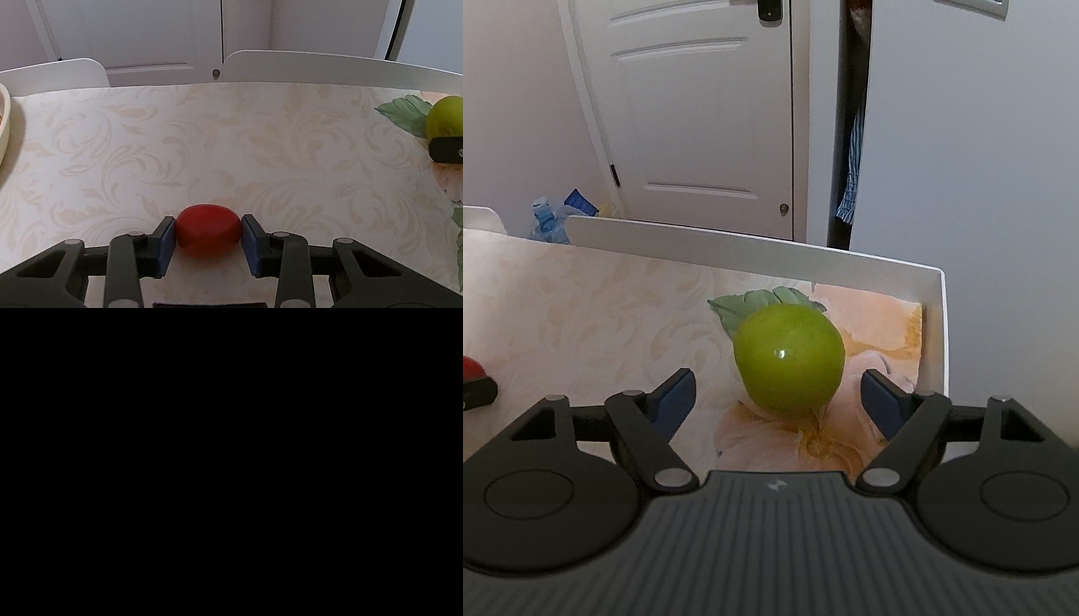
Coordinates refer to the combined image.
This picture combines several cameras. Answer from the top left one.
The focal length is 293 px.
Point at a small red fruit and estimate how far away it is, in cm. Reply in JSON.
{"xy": [208, 232], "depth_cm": 13.7}
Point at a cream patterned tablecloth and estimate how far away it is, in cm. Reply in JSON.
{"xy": [214, 140], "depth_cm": 21.4}
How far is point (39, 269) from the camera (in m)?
0.08
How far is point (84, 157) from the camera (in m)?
0.21
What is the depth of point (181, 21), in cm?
107.2
